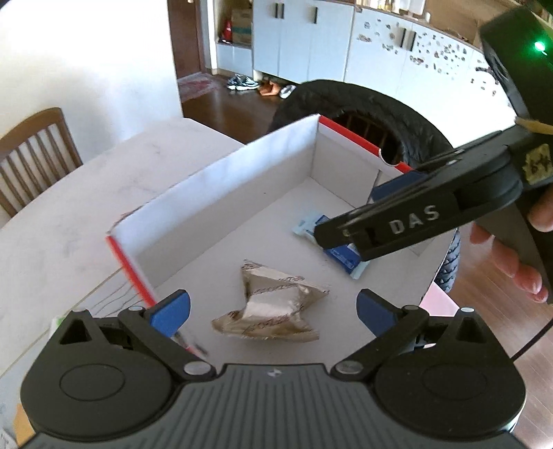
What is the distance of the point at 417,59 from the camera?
1.16 m

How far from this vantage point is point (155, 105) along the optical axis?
104.1cm

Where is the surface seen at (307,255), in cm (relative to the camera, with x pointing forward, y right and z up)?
(30.3, 4.0, -3.0)

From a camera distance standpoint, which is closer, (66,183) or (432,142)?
(66,183)

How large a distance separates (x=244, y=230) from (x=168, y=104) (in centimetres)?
110.1

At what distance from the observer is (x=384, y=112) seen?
0.51 m

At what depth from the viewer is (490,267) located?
1.14m

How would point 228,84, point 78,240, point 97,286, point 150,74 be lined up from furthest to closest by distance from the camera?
1. point 228,84
2. point 150,74
3. point 78,240
4. point 97,286

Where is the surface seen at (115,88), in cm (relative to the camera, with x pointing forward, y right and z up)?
(83.3, -67.7, 61.0)

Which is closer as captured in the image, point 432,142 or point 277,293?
point 277,293

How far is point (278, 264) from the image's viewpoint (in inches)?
11.59

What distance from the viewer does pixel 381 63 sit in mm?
1363

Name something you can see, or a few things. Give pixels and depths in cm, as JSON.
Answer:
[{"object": "box", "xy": [221, 193], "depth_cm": 26.6}, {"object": "silver pouch", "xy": [273, 307], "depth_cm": 22.2}]

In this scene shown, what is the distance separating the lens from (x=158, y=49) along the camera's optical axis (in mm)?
854

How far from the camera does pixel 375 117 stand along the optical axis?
49.4 cm

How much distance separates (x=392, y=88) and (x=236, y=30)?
1.65m

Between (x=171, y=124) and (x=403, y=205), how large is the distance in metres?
0.52

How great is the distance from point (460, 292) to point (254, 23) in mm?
2581
